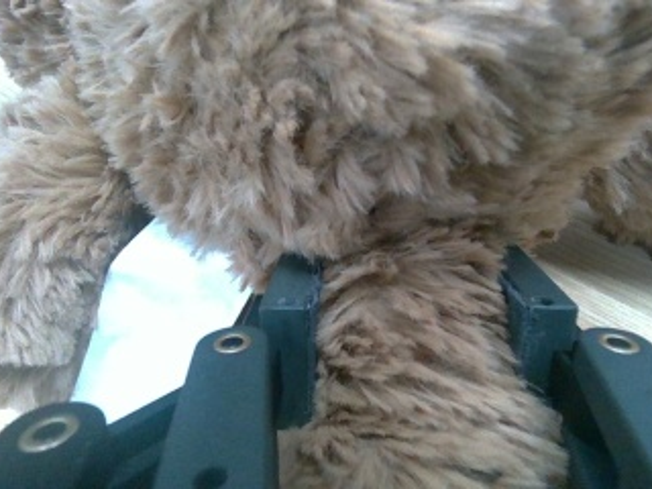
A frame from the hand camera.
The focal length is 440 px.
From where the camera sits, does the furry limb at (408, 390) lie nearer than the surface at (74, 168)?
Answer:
yes
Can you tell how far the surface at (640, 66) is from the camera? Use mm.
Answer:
about 66 millimetres
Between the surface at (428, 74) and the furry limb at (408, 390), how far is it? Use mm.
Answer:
about 51 millimetres
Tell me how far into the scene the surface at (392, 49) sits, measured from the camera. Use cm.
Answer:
about 6.7 centimetres
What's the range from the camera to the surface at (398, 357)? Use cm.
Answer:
about 7.6 centimetres
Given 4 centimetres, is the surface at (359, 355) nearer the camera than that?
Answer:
no
